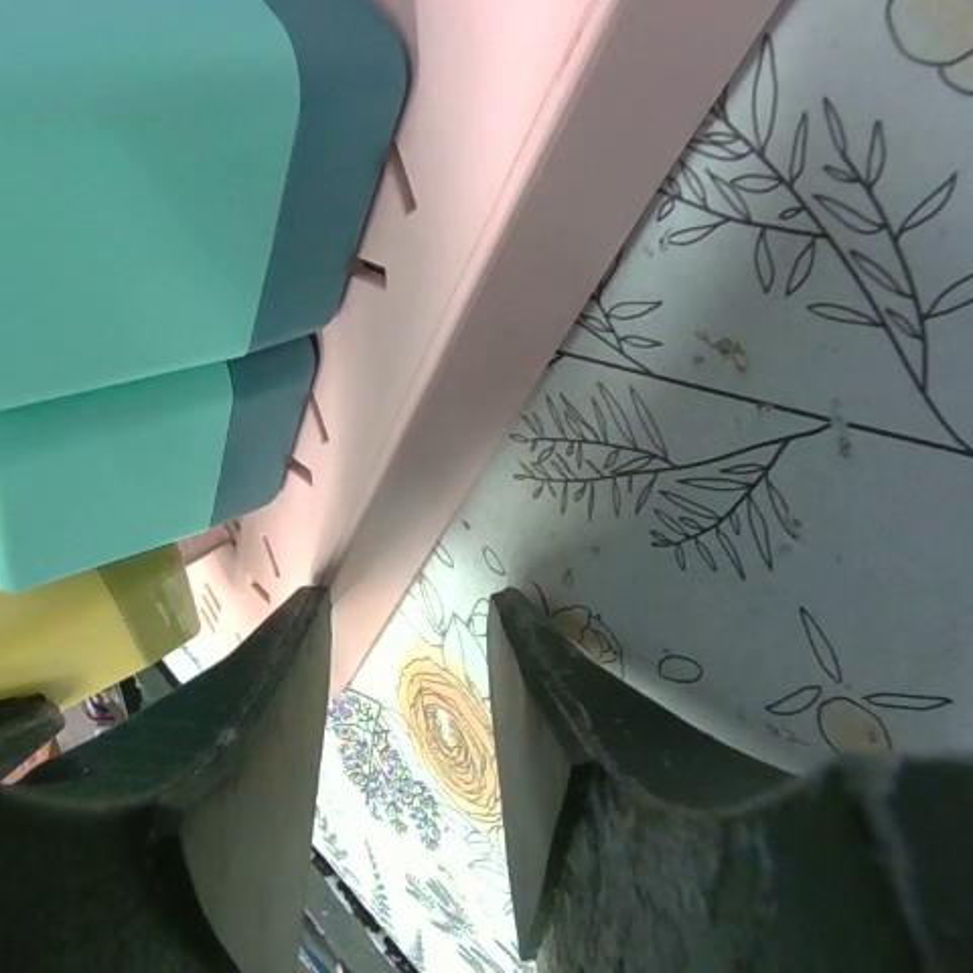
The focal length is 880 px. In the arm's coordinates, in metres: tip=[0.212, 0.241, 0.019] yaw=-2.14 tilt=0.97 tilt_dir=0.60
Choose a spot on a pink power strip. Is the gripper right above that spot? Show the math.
Pink power strip: at (564, 86)
Going straight down, the gripper lands at: (482, 569)
Error right in the image ≈ 0.040 m
Error up in the image ≈ 0.085 m
Image right, in the arm's axes = (cos(yaw), sin(yaw)) = (cos(-2.14), sin(-2.14)) = (-0.539, -0.842)
Image up, in the arm's axes = (-sin(yaw), cos(yaw)) = (0.842, -0.539)
Move = error right × image right + error up × image up = 0.040 × (-0.539, -0.842) + 0.085 × (0.842, -0.539) = (0.050, -0.079) m
New position = tip + move = (0.212, 0.241) + (0.050, -0.079) = (0.262, 0.162) m
Distance to move = √(0.050² + (-0.079)²) = 0.093 m
Lined up (within 0.02 m)? 0.093 ≥ 0.02, so no
